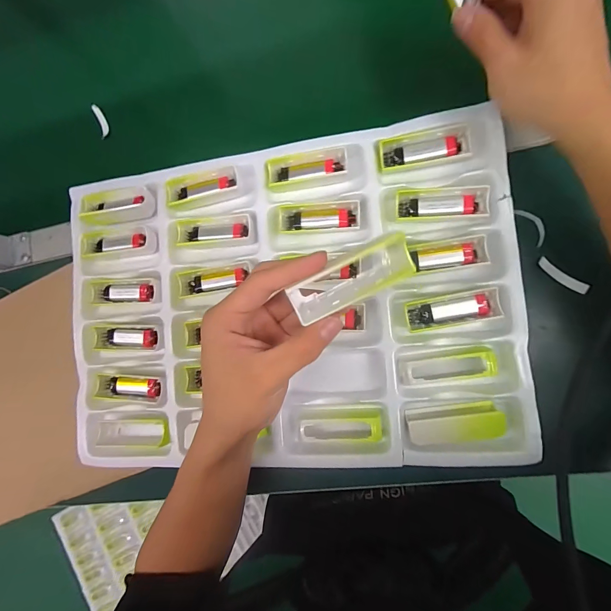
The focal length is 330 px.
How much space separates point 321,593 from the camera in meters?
0.24

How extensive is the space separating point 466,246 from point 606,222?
95 millimetres

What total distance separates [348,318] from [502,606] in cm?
22.6

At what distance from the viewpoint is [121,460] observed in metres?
0.37

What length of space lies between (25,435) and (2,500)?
80mm

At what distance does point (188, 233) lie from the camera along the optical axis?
1.170 feet

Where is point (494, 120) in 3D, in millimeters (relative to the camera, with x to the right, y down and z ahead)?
(165, -161, 292)

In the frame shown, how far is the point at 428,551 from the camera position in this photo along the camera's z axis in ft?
0.87

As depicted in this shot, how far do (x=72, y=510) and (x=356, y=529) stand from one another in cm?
91.2

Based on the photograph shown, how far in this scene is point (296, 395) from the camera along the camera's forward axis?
34.0cm

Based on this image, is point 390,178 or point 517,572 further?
point 390,178

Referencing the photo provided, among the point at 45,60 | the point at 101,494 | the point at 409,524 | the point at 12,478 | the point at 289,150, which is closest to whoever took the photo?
the point at 409,524

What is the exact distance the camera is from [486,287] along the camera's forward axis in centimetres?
29.2

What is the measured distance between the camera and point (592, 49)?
0.704 ft

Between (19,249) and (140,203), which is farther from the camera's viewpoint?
(19,249)

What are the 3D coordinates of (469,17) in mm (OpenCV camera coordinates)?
(121, -212, 247)

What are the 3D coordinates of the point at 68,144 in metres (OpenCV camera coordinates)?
(-0.741, -0.505, 1.041)

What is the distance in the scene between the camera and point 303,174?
0.34 m

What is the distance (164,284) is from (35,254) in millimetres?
211

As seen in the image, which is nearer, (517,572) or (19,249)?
(517,572)

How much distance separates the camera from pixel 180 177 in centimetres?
35.9

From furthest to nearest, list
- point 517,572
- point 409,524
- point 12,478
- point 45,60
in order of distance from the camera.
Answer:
point 45,60, point 12,478, point 409,524, point 517,572

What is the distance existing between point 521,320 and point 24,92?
4.192ft
